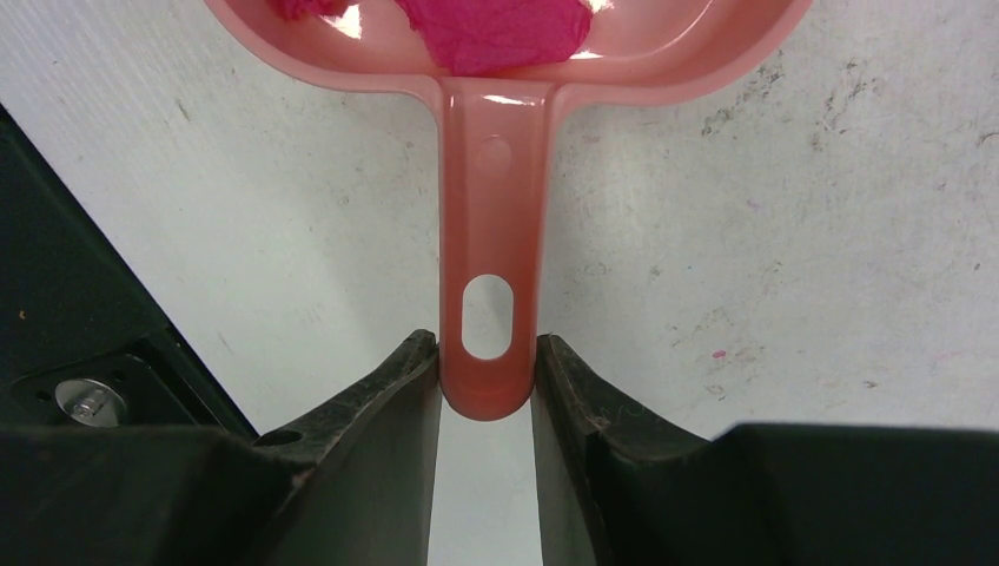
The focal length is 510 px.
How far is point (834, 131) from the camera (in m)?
0.171
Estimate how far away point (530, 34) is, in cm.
12.8
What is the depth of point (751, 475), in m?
0.034
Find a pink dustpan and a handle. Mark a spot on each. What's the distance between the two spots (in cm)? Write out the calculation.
Pink dustpan: at (667, 50), depth ≈ 12.9 cm
Handle: at (497, 123), depth ≈ 11.4 cm
Offset across the image ≈ 4.9 cm
Depth offset = 12.9 − 11.4 = 1.5 cm
Straight-line distance = √(offset across the image² + depth offset²) = √(4.9² + 1.5²) = 5.1 cm
